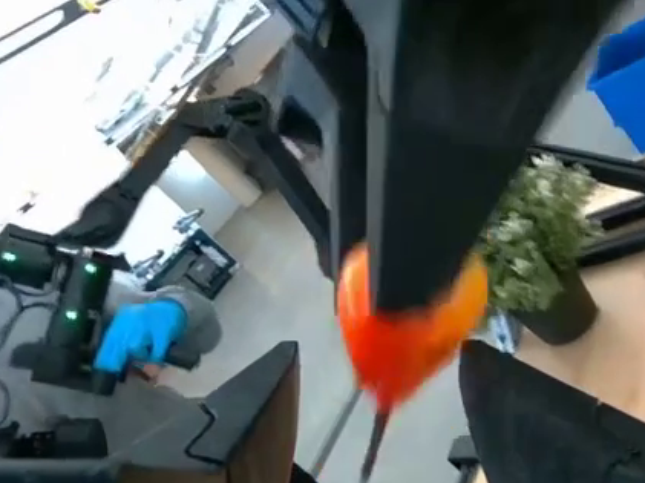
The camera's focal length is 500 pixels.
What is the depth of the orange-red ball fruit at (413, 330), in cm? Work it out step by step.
True size ≈ 2.9 cm
Edge pixels: (342, 325), (466, 335)
Apparent size = √((466 - 342)² + (335 - 325)²) = 124 px
Depth = focal length · true size / apparent size = 500 · 2.9 / 124 = 11.7 cm
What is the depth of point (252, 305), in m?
5.062
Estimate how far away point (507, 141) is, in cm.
9.0
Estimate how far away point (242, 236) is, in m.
6.739
